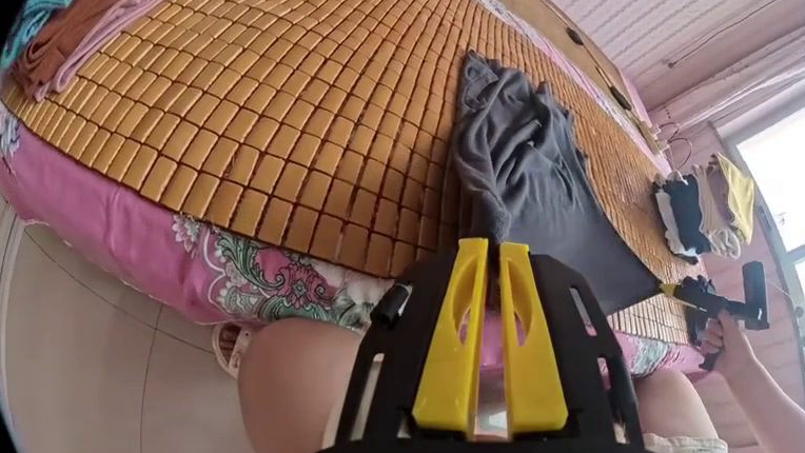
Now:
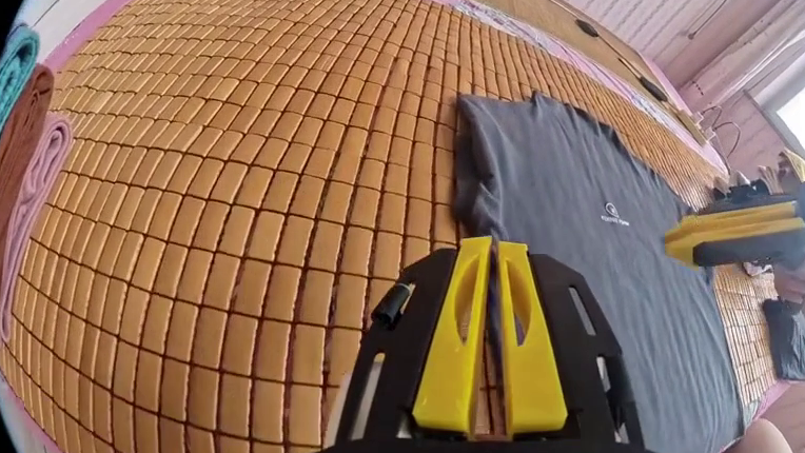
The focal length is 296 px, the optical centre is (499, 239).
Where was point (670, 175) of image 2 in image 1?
[614, 158]
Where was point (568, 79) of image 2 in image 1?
[542, 65]
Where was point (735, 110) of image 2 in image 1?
[697, 137]
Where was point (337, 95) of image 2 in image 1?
[380, 22]
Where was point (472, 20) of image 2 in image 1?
[478, 4]
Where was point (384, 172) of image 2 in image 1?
[403, 69]
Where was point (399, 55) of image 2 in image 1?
[421, 15]
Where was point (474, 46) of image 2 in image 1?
[475, 22]
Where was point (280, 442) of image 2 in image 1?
[306, 169]
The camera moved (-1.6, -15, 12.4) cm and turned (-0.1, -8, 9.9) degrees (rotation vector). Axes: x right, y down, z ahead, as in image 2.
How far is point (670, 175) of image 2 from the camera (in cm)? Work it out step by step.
Match in image 1: (614, 158)
Lens distortion: too large to triangulate
Depth by eye ≈ 61.1 cm
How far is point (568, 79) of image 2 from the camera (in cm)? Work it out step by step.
Match in image 1: (542, 65)
Lens distortion: too large to triangulate
Depth by eye ≈ 57.8 cm
